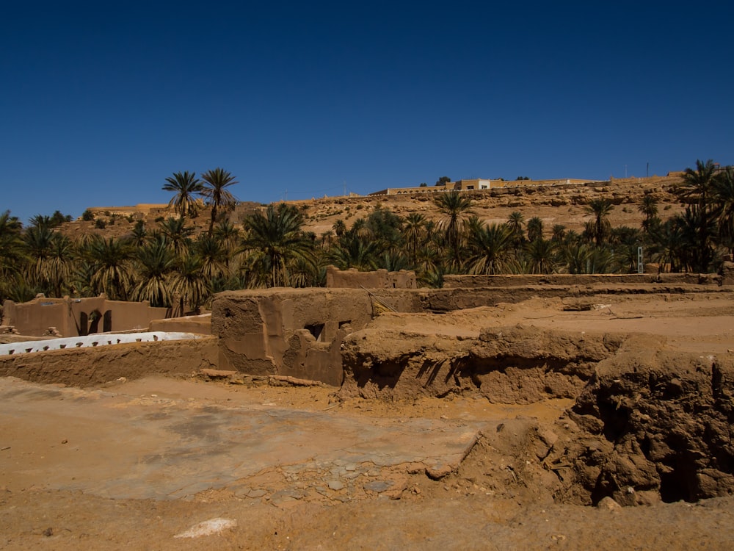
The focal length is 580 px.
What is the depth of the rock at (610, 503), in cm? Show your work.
Opposite edges: (597, 503), (621, 507)
Physical size ≈ 18.1 cm
Apparent size = √((621 - 597)² + (507 - 503)²) = 24 px
Distance = focal length · physical size / apparent size = 580 · 18.1 / 24 = 437.4 cm
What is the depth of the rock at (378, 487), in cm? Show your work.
Opposite edges: (364, 485), (392, 485)
Physical size ≈ 25.9 cm
Apparent size = 392 - 364 = 28 px
Distance = focal length · physical size / apparent size = 580 · 25.9 / 28 = 536.5 cm
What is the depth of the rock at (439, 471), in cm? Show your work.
Opposite edges: (424, 468), (455, 468)
Physical size ≈ 27.8 cm
Apparent size = 455 - 424 = 31 px
Distance = focal length · physical size / apparent size = 580 · 27.8 / 31 = 520.1 cm
